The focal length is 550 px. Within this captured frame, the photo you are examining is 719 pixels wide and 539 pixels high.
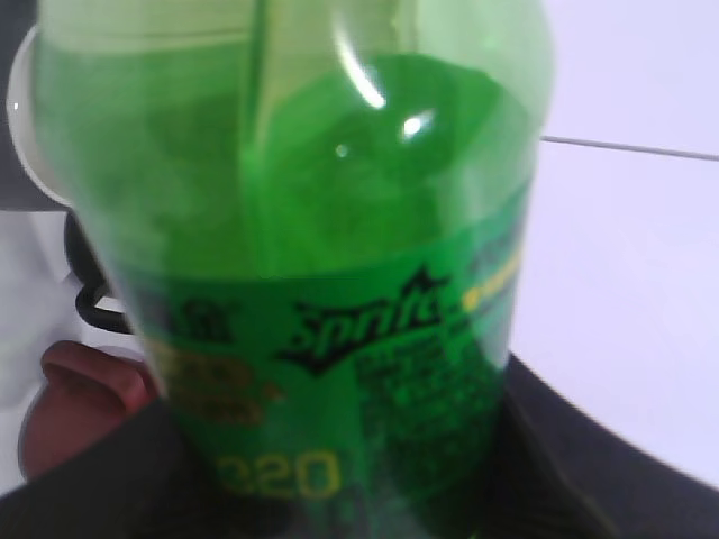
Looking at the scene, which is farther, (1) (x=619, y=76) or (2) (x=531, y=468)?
(1) (x=619, y=76)

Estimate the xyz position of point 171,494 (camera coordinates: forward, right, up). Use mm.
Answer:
(70, -24, -31)

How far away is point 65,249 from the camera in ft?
1.02

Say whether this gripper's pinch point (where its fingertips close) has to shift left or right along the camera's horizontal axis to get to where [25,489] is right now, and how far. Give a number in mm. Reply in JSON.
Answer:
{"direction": "left", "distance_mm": 39}

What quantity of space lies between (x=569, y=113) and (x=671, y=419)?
0.724 ft

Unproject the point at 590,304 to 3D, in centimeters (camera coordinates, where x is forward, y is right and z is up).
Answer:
(37.8, 15.6, -3.8)

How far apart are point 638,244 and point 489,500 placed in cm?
34.0

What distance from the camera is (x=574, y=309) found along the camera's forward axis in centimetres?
37.9

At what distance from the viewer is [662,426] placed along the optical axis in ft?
1.24

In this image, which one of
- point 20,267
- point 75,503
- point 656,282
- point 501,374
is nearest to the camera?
point 75,503

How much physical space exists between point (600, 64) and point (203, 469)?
39.5cm

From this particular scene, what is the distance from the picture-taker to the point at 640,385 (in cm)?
37.6

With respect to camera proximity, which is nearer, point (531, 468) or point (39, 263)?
point (531, 468)

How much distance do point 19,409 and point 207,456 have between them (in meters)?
0.28

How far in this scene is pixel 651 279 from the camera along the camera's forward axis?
0.38 meters

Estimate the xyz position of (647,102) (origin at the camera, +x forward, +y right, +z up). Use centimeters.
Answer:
(39.0, 20.0, 10.3)

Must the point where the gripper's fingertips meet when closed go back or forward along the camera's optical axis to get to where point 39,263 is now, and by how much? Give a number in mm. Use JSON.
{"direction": "forward", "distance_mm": 176}

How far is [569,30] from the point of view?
387mm

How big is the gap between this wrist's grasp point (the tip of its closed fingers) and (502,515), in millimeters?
45

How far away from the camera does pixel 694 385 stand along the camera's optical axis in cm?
38.5

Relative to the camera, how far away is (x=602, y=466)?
0.07 metres

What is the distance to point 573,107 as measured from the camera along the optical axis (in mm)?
386

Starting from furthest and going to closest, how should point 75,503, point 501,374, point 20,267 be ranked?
1. point 20,267
2. point 501,374
3. point 75,503

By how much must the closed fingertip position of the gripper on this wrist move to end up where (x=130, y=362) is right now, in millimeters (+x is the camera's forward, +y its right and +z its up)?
(203, -134, -41)

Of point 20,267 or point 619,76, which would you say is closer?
point 20,267

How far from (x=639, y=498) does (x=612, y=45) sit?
1.307 feet
